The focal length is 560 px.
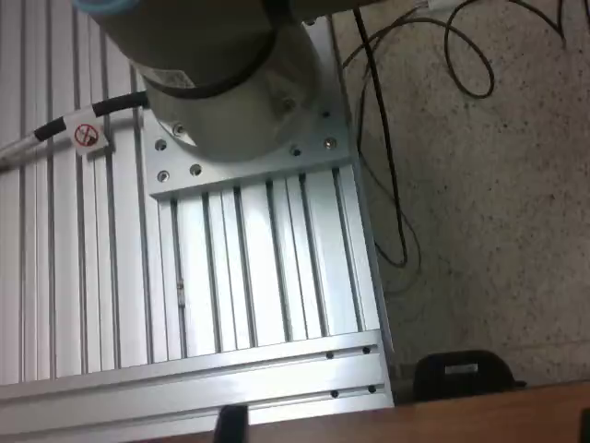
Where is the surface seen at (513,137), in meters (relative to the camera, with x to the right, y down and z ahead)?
(0.489, -0.191, 1.269)

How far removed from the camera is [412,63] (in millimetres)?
1361

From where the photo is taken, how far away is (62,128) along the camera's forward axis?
21.10 inches

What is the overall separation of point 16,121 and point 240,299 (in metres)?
0.309

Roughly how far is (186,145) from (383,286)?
84.1 centimetres

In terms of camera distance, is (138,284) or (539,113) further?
(539,113)

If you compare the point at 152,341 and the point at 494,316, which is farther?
the point at 494,316

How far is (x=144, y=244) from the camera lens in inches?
19.89

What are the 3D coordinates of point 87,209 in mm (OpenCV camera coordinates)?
(-193, -12, 530)

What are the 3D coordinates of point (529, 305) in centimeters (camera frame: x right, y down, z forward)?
(48.7, 17.1, 117.6)

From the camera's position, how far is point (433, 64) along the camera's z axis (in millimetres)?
1350

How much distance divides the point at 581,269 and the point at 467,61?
533mm

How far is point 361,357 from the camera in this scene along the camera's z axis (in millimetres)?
441

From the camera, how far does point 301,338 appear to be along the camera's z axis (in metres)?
0.459

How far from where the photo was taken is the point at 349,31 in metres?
1.418

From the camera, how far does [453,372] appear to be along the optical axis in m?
0.791

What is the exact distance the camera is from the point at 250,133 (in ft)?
1.463

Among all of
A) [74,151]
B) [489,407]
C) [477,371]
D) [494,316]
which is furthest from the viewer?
[494,316]

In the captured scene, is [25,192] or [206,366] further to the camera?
[25,192]

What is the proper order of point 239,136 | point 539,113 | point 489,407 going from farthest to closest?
1. point 539,113
2. point 489,407
3. point 239,136

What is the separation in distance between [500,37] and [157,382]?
1.194 metres

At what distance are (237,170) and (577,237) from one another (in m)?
0.962

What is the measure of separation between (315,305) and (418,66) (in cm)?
103.5
